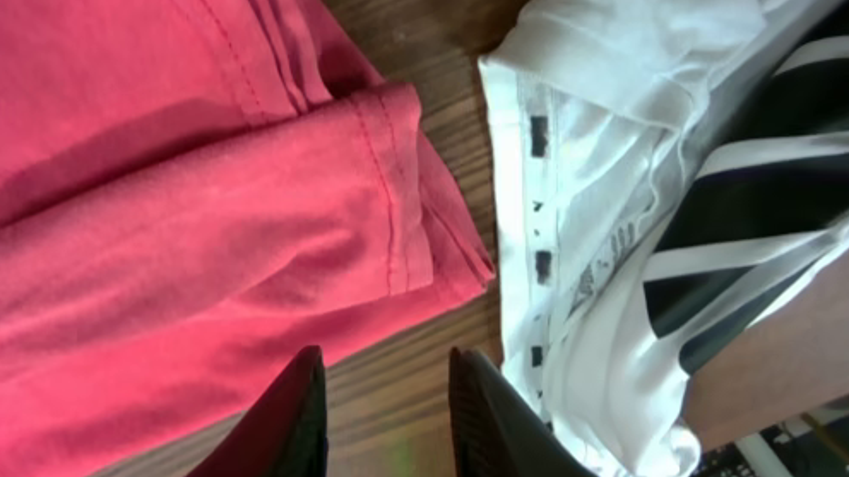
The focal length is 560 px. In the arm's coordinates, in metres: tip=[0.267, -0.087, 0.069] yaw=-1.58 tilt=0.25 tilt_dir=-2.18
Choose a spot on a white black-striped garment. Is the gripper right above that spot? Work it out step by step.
White black-striped garment: at (748, 120)
Going straight down, the gripper lands at: (346, 153)
Error right in the image: about 0.126 m
Error up in the image: about 0.000 m
Image right, in the arm's axes = (cos(yaw), sin(yaw)) = (cos(-1.58), sin(-1.58)) = (-0.009, -1.000)
Image up, in the arm's axes = (-sin(yaw), cos(yaw)) = (1.000, -0.009)
Move = error right * image right + error up * image up = 0.126 * (-0.009, -1.000) + 0.000 * (1.000, -0.009) = (-0.001, -0.126) m
Goal = tip + move = (0.267, -0.087) + (-0.001, -0.126) = (0.266, -0.213) m
Length of the move = sqrt((-0.001)^2 + (-0.126)^2) = 0.126 m
Lined up (within 0.02 m)? 0.126 >= 0.02, so no
